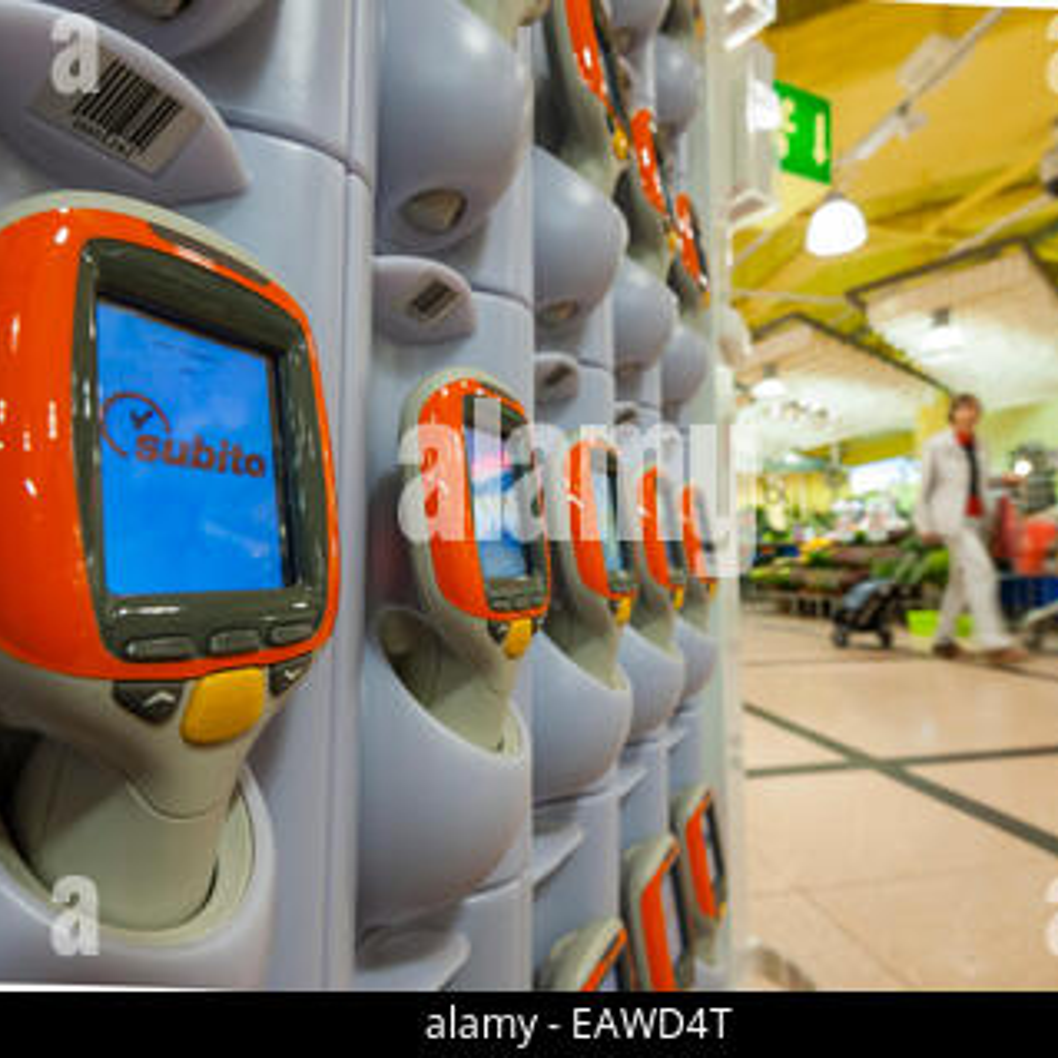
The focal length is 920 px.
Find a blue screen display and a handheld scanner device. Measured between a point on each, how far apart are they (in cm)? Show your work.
Blue screen display: at (187, 459), depth ≈ 21.3 cm
Handheld scanner device: at (131, 525), depth ≈ 19.4 cm
Difference across the image ≈ 1.6 cm
Depth difference = 21.3 − 19.4 = 1.9 cm
Total distance = √(difference across the image² + depth difference²) = √(1.6² + 1.9²) = 2.5 cm
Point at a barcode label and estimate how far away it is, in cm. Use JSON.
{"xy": [124, 117], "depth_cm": 23.1}
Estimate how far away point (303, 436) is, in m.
0.238
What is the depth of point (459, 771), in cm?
32.8
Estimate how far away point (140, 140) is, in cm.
23.8
